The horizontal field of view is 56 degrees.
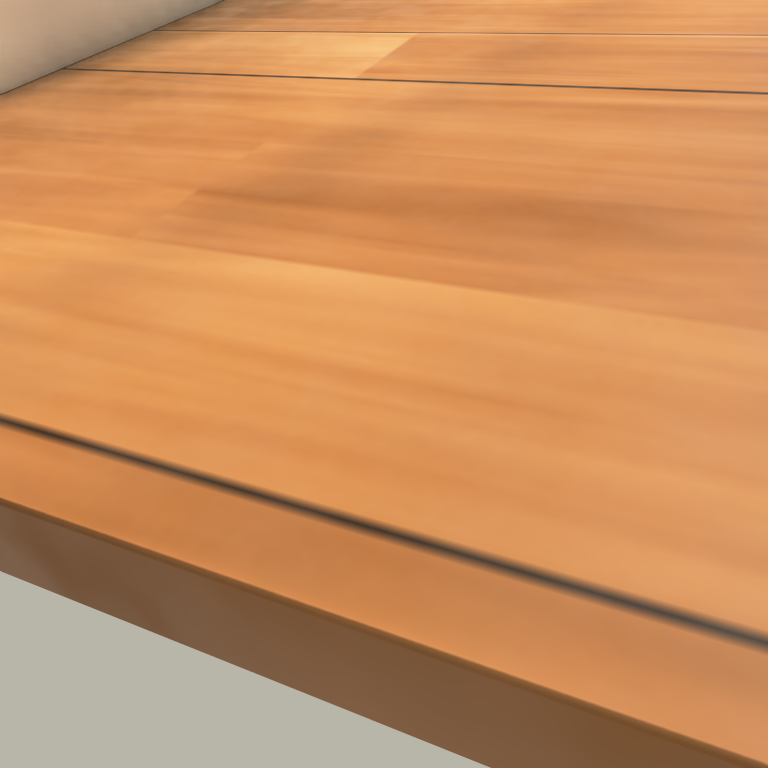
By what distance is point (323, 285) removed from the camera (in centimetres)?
31.4

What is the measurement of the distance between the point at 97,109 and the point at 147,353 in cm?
35.1

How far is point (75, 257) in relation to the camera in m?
0.357

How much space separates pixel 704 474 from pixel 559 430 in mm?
44

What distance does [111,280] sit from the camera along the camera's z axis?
335mm

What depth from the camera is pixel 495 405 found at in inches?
9.52

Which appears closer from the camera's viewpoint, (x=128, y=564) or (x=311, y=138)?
(x=128, y=564)

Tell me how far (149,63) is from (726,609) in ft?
2.120

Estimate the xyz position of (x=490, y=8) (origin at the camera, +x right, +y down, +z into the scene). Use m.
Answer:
(0.100, -0.353, 0.682)

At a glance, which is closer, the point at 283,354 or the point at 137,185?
the point at 283,354

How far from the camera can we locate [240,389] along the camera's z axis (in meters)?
0.262

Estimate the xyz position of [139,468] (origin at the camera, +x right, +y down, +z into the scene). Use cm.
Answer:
(-7.9, 2.7, 23.4)

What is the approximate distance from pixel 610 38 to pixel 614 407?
0.444 m

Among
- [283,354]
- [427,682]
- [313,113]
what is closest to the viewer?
[427,682]

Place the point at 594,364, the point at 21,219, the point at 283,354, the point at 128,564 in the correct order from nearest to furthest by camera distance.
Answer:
the point at 128,564 < the point at 594,364 < the point at 283,354 < the point at 21,219

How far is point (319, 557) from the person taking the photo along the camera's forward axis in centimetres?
19.9

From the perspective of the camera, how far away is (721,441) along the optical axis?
0.219m

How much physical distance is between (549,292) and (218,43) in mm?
525

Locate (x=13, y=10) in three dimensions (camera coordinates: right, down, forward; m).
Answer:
(-0.307, -0.310, 0.601)

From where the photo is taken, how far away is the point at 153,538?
0.691ft

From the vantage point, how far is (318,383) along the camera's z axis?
260 mm

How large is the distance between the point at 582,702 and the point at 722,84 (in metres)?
0.433
